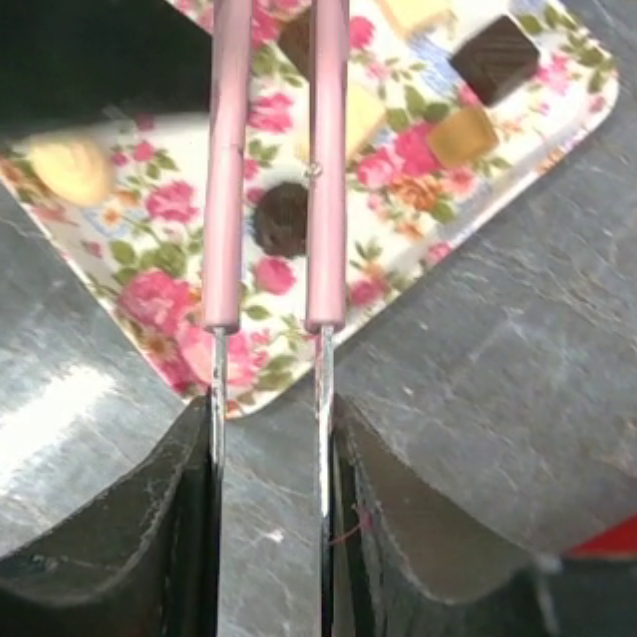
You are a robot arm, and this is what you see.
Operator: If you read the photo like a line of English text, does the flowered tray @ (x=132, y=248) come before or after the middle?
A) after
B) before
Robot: B
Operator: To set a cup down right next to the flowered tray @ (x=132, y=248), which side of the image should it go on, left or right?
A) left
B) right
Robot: A
